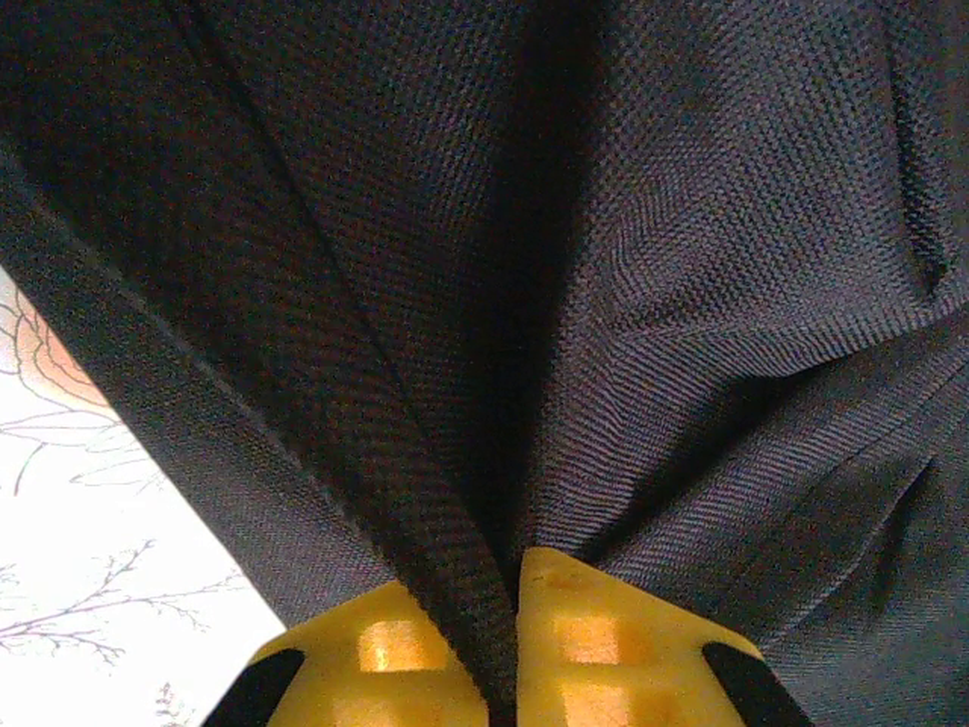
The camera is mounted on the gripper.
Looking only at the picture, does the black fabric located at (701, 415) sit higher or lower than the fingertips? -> higher
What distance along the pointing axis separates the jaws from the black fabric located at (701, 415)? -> about 5.1 centimeters
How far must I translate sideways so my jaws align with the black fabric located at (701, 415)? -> 4.8 centimeters right
